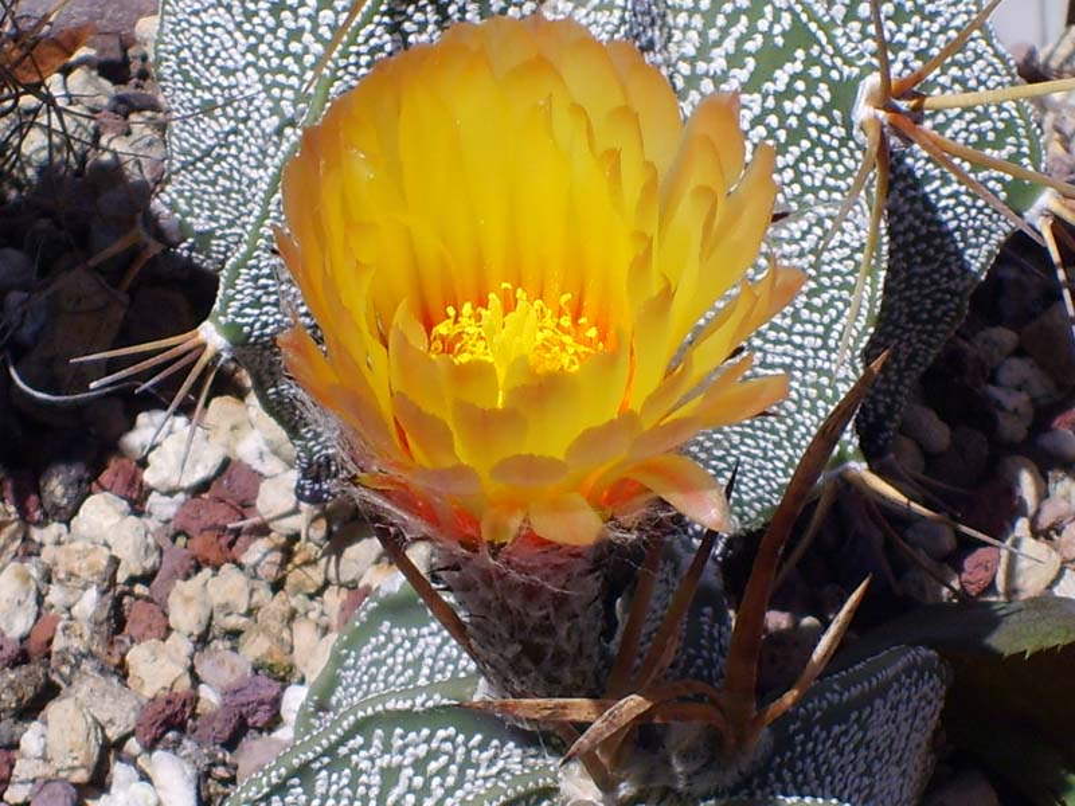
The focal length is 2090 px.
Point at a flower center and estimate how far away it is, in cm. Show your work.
Position in the image: (516, 333)
Endpoints: (430, 331), (604, 344)
Apparent size = sqrt((604 - 430)^2 + (344 - 331)^2) = 174 px
Real size ≈ 2.0 cm
Distance = focal length * real size / apparent size = 2090 * 2.0 / 174 = 24.0 cm
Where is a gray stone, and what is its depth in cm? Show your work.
Position in the image: (73, 740)
Endpoints: (63, 699), (82, 782)
Apparent size = sqrt((82 - 63)^2 + (782 - 699)^2) = 85 px
Real size ≈ 1.4 cm
Distance = focal length * real size / apparent size = 2090 * 1.4 / 85 = 34.4 cm
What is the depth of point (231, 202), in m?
0.33
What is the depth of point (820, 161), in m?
0.28
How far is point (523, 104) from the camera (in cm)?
22.4
